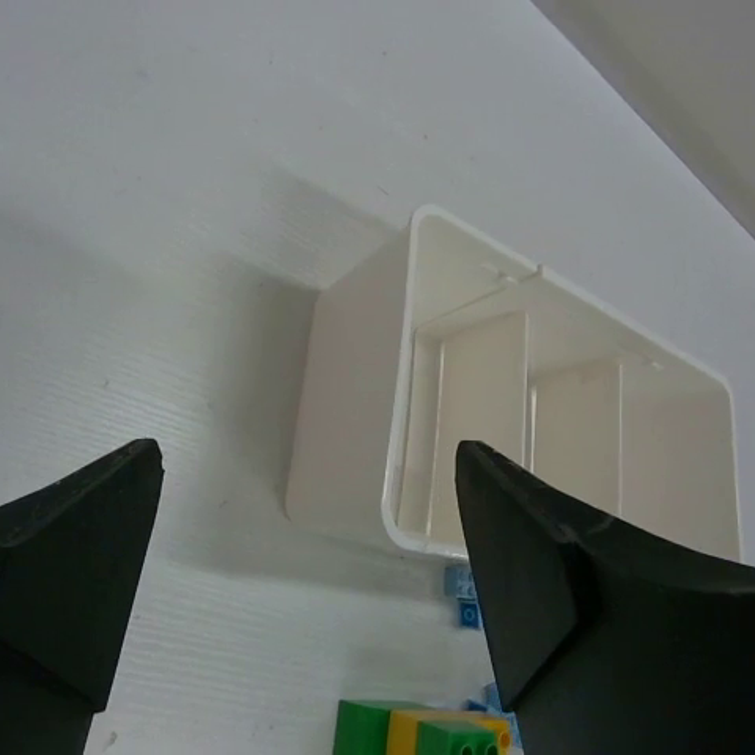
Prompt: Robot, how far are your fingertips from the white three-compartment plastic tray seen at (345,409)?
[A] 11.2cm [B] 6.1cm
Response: A

